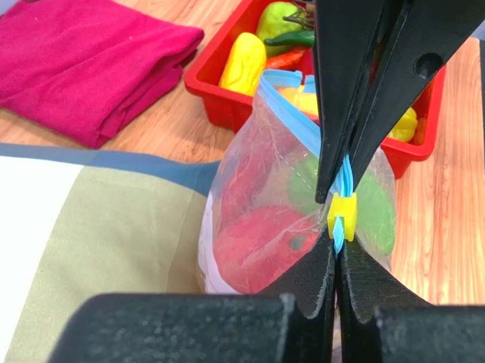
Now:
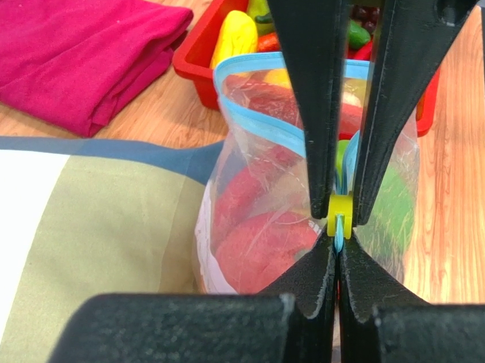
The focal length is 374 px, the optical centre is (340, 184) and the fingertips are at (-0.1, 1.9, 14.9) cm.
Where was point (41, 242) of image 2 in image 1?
[53, 250]
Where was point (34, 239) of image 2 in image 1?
[46, 246]
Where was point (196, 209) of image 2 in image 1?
[199, 221]
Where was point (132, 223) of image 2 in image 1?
[141, 234]
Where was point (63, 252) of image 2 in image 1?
[74, 260]
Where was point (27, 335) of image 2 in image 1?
[34, 342]
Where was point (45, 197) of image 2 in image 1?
[58, 206]
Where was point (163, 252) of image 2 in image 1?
[169, 264]
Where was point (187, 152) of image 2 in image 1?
[195, 167]
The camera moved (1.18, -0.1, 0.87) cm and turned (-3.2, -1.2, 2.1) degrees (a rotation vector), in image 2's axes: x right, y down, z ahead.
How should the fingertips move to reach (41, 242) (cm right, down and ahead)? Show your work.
Same point in image 1: (53, 250)
Lens distortion: small
Without the rotation = (53, 250) rotated by (3.2, 1.2, -2.1) degrees = (70, 238)
Disparity in x = 70 - 41 = 29 px
Pixels from centre = 70 - 340 = -270 px
Depth = (focal length * move right - pixels from centre * move ahead) / disparity = (374 * 1.18 - (-270) * 0.87) / 29 = (441.32 - (-234.9)) / 29 = 676.22 / 29 = 23.3 cm
Right of the camera ≈ -18.9 cm
Down from the camera ≈ 3.7 cm
Offset = (right, down, depth) - fingertips = (-18.9, 3.7, 23.3) - (-0.1, 1.9, 14.9) = (-18.8, 1.8, 8.4) cm
If I closed now, would that point be between the fingertips? no
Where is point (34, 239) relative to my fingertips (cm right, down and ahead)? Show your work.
Same point in image 1: (46, 246)
Lens distortion: small
Without the rotation = (46, 246) rotated by (3.2, 1.2, -2.1) degrees = (63, 234)
Disparity in x = 63 - 34 = 29 px
Pixels from centre = 63 - 340 = -277 px
Depth = (focal length * move right - pixels from centre * move ahead) / disparity = (374 * 1.18 - (-277) * 0.87) / 29 = (441.32 - (-240.99)) / 29 = 682.31 / 29 = 23.5 cm
Right of the camera ≈ -19.6 cm
Down from the camera ≈ 3.5 cm
Offset = (right, down, depth) - fingertips = (-19.6, 3.5, 23.5) - (-0.1, 1.9, 14.9) = (-19.5, 1.6, 8.6) cm
If I closed now, would that point be between the fingertips? no
